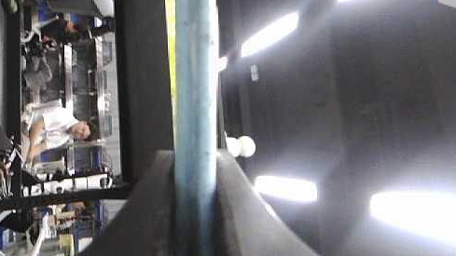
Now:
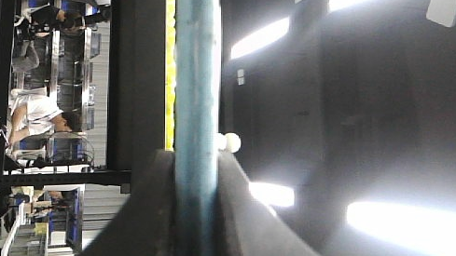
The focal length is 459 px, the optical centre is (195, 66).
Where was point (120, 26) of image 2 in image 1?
[125, 34]
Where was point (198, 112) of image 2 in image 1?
moved
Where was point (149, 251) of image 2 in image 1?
on the gripper
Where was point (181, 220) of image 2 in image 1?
on the gripper
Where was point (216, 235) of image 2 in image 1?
on the gripper
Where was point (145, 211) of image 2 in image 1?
on the gripper
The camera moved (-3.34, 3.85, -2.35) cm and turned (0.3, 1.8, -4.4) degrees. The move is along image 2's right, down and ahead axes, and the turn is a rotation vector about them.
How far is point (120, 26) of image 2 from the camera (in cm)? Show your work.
Same point in image 1: (125, 34)
Lens distortion: small
Corrected for the turn = (125, 34) rotated by (-0.3, -1.8, 4.4) degrees = (113, 30)
Shift in x = 113 − 120 = -7 px, too small to triangulate
Depth by eye ≈ 213.0 cm
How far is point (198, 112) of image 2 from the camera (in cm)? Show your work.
Same point in image 1: it moved, so can't triangulate
Depth by eye ≈ 10.0 cm
